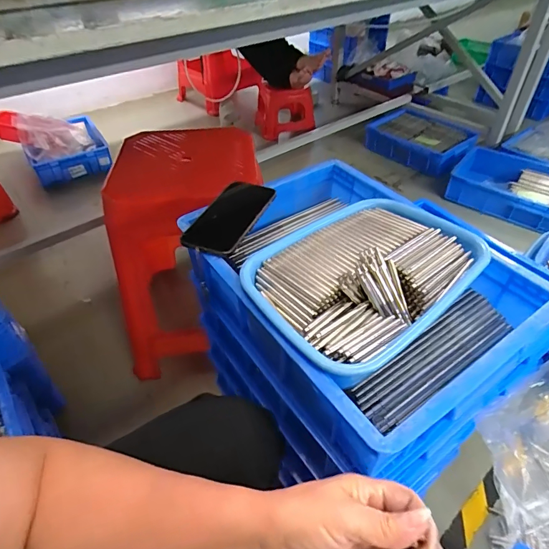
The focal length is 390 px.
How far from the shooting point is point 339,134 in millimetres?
1853

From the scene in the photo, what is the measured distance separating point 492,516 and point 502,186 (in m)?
1.22

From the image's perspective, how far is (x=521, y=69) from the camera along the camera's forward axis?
57.61 inches

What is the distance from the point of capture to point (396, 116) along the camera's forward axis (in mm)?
1850

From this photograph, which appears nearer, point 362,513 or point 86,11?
point 362,513

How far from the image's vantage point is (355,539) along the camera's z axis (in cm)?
25.6

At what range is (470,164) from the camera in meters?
1.55

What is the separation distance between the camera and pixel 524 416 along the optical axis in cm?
79.8

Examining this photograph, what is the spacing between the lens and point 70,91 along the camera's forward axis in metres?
1.79

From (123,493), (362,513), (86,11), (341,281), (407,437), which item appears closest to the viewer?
(362,513)

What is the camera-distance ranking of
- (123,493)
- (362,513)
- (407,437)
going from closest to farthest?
(362,513) → (123,493) → (407,437)

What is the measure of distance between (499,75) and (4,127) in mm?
2394

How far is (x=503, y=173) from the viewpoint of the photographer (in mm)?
1548

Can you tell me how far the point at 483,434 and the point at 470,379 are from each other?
51.3 centimetres

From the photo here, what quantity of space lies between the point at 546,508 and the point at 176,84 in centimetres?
236.9

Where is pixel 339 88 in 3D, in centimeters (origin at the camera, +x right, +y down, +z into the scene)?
(37.5, -106.5, 219.6)

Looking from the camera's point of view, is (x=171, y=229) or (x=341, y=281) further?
(x=171, y=229)

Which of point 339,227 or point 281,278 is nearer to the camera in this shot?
point 281,278

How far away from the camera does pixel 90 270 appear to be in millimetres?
1219

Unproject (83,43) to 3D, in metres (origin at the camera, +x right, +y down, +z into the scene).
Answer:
(-0.199, -0.241, 0.406)

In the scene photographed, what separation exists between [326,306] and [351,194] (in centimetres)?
27.6

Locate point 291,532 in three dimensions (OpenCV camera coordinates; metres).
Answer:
(0.012, 0.175, 0.261)

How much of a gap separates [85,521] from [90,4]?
62.3cm
